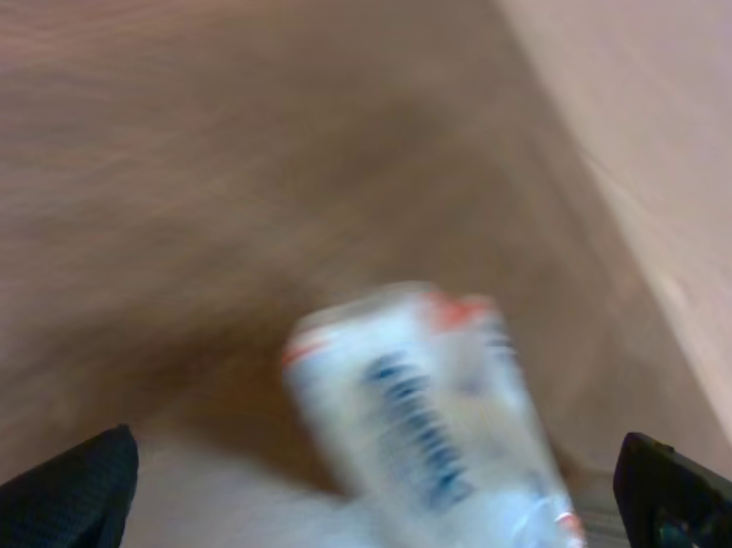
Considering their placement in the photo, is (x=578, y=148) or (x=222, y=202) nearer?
(x=222, y=202)

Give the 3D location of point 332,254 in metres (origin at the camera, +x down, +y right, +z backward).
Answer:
(-0.006, -0.011, -0.157)

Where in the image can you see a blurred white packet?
(418, 421)

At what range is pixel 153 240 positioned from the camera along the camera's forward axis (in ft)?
0.414

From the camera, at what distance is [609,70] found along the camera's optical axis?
25.6cm

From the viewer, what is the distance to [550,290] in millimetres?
220

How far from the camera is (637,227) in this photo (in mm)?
270

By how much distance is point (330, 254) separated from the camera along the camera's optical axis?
6.16 inches

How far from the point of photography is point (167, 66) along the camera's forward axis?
0.450 ft

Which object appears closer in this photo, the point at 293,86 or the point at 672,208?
the point at 293,86

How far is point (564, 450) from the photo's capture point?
204 millimetres

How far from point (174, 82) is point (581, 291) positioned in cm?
19.3

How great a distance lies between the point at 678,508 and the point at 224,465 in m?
0.098

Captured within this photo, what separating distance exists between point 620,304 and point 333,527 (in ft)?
0.623

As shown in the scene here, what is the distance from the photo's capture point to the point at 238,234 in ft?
0.459

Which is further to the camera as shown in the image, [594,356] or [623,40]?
[623,40]

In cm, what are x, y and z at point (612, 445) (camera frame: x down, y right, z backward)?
(7.8, 11.3, -22.5)
